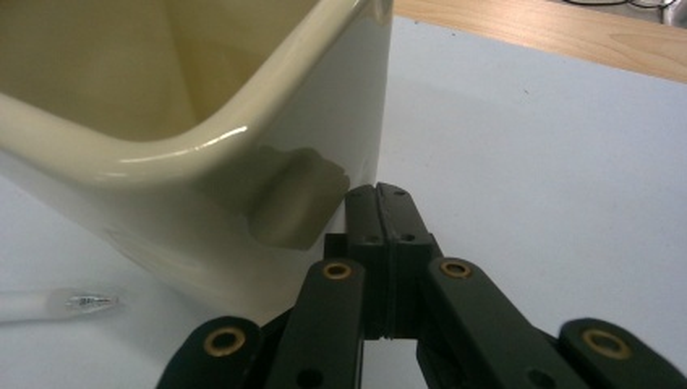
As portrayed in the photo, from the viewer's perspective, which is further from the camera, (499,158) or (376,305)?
(499,158)

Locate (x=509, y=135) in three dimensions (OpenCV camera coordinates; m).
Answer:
(0.087, -0.031, 0.184)

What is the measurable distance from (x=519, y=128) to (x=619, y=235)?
0.068 meters

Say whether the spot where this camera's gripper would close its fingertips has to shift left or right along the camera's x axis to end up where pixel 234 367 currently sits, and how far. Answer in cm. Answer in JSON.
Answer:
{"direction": "left", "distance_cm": 2.4}

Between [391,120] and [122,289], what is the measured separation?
149mm

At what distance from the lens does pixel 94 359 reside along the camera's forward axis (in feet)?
0.432

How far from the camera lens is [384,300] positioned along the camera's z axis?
0.077 meters

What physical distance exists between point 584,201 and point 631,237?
0.076 feet

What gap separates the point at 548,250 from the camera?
151 millimetres

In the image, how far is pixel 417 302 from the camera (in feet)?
0.251

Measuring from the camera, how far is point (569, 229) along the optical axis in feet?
0.512

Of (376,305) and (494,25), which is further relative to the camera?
(494,25)

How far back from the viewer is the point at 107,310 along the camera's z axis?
5.55 inches

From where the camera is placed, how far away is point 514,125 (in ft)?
0.616

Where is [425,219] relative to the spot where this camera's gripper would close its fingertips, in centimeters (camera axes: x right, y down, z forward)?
(2.9, 0.5, 4.7)

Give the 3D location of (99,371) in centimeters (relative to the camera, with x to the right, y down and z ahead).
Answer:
(-9.0, 6.6, 12.9)

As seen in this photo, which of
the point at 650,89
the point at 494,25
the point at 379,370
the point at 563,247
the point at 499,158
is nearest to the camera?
the point at 379,370

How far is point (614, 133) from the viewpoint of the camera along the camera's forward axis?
0.184 m

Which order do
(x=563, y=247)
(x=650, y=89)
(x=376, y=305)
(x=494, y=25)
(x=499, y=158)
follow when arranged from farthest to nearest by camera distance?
(x=494, y=25) > (x=650, y=89) > (x=499, y=158) > (x=563, y=247) > (x=376, y=305)

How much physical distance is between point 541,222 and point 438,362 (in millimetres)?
117

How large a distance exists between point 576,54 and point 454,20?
0.089m

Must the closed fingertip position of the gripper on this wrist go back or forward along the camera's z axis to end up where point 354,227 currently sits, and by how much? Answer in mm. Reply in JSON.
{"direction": "back", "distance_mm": 28}

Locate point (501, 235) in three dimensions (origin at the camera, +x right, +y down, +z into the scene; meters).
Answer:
(0.070, 0.018, 0.155)

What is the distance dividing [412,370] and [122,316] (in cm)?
11.5

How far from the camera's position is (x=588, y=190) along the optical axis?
166mm

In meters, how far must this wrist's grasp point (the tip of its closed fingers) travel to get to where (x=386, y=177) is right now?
0.063
